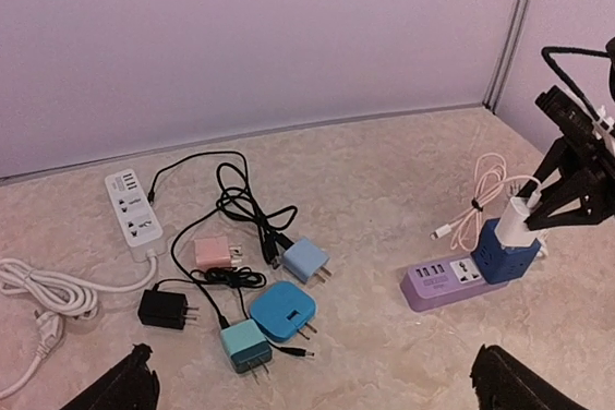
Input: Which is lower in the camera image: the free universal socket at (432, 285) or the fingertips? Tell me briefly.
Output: The fingertips are lower in the camera image.
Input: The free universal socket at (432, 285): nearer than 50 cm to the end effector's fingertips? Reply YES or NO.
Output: YES
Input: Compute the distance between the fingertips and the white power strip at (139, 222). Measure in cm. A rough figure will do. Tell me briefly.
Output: About 43 cm from the white power strip at (139, 222).
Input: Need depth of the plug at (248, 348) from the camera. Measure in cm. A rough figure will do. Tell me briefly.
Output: That's 35 cm.
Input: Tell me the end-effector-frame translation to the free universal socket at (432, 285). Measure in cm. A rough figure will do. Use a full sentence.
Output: Go 15 cm to the right, 21 cm down and 27 cm forward.
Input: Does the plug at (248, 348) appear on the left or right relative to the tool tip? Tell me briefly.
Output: Left, that's it.
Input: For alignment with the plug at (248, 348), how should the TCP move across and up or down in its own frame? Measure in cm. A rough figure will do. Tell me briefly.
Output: Shift 6 cm to the left and 21 cm down.
